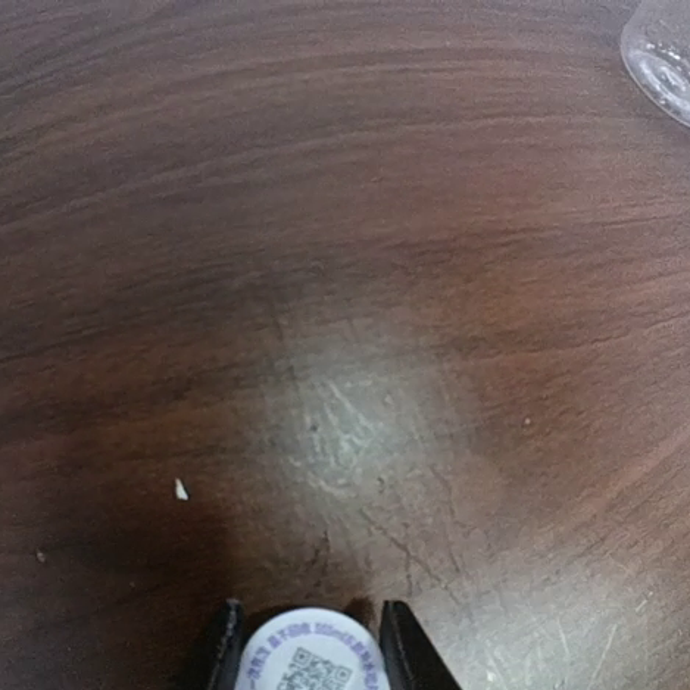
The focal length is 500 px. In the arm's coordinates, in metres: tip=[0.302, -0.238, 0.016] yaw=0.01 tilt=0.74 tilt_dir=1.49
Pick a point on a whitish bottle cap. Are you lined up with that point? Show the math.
Whitish bottle cap: at (312, 676)
Where the gripper would land if it went straight down: (312, 624)
Offset right in the image ≈ 0.000 m
Offset up in the image ≈ -0.008 m
Image right, in the arm's axes = (cos(yaw), sin(yaw)) = (cos(0.01), sin(0.01)) = (1.000, 0.010)
Image up, in the arm's axes = (-sin(yaw), cos(yaw)) = (-0.010, 1.000)
Move = offset right * image right + offset up * image up = 0.000 * (1.000, 0.010) + (-0.008) * (-0.010, 1.000) = (0.000, -0.008) m
Goal = tip + move = (0.302, -0.238) + (0.000, -0.008) = (0.302, -0.246) m
Distance to move = sqrt(0.000^2 + (-0.008)^2) = 0.008 m
Lined up (within 0.02 m)? 0.008 < 0.02, so yes
